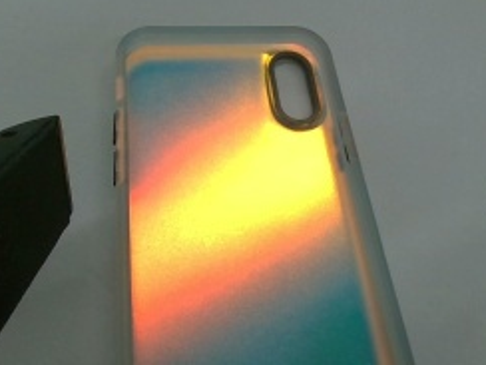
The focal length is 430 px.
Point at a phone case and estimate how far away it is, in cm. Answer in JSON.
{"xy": [259, 280], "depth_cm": 12.4}
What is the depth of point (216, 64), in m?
0.16
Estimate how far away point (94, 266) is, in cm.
11.8
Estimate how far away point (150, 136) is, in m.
0.14
